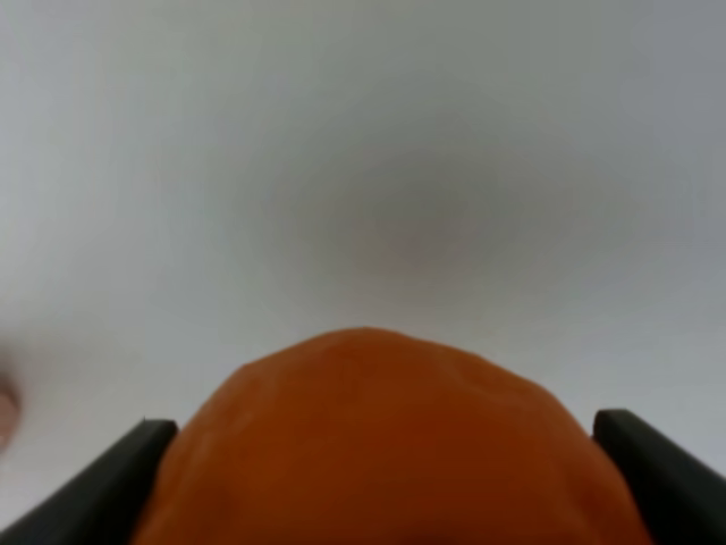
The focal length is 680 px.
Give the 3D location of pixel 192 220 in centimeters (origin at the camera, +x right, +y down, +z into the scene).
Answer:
(-4.4, -1.5, 17.9)

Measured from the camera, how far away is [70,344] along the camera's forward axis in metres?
0.19

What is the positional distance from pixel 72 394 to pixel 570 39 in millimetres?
163

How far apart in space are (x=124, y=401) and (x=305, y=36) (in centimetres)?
11.3

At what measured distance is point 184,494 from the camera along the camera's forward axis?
0.271 feet

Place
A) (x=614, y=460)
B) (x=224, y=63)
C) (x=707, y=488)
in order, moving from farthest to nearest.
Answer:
(x=224, y=63) → (x=614, y=460) → (x=707, y=488)

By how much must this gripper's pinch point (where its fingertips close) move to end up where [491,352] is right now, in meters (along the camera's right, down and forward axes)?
(0.033, -0.009, 0.075)

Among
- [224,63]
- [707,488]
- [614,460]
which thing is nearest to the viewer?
[707,488]

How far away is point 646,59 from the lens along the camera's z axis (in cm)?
16.7

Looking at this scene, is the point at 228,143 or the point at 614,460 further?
the point at 228,143

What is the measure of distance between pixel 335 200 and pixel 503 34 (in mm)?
57

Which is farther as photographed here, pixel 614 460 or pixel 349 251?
pixel 349 251

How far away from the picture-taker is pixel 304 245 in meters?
0.18

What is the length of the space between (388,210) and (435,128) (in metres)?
0.02

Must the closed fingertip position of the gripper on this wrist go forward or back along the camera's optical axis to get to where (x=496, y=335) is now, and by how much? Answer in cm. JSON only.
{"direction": "forward", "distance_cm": 7.4}

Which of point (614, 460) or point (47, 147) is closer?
point (614, 460)

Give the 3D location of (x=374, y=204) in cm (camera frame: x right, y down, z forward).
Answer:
(0.4, -1.9, 17.8)

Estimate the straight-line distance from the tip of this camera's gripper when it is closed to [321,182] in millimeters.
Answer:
80

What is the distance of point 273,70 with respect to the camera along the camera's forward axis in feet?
0.55

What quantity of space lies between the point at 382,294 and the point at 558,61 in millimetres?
74

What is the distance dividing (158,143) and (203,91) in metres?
0.02

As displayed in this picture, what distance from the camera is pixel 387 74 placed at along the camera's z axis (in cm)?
16.7

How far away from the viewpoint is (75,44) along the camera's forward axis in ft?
0.53

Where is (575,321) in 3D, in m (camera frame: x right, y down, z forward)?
(0.060, 0.013, 0.192)

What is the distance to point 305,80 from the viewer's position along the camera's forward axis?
0.548ft

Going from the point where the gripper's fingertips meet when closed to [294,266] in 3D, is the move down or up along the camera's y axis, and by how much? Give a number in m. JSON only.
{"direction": "up", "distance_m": 0.034}

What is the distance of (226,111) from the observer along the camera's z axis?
0.17m
